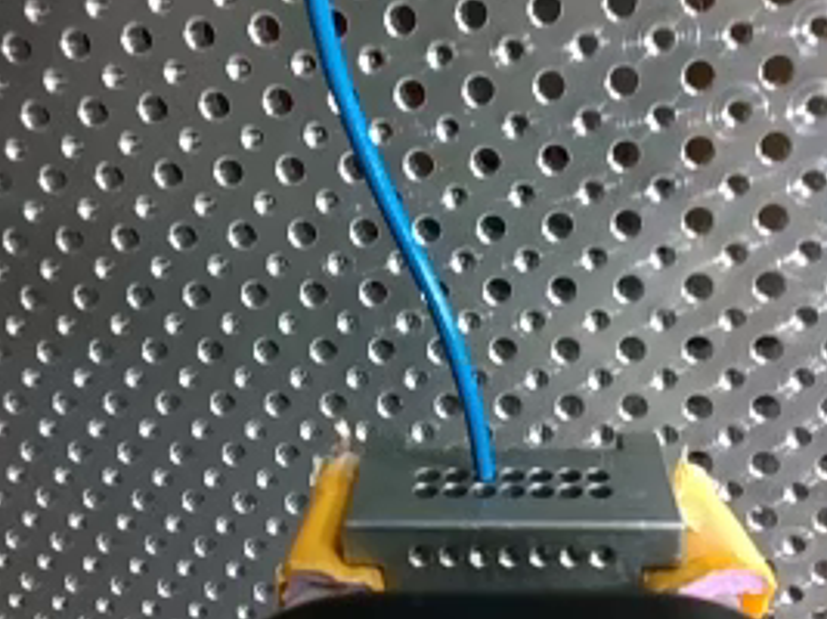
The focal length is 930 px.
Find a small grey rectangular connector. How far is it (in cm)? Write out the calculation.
Location: (571, 527)
Endpoints: (348, 513), (679, 513)
Span in pixels = 679 - 348 = 331 px
Real span: about 4.3 cm
Depth = focal length * real span / span in pixels = 930 * 4.3 / 331 = 12.1 cm
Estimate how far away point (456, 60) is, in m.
0.26
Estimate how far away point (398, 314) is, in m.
0.29
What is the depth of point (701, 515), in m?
0.13
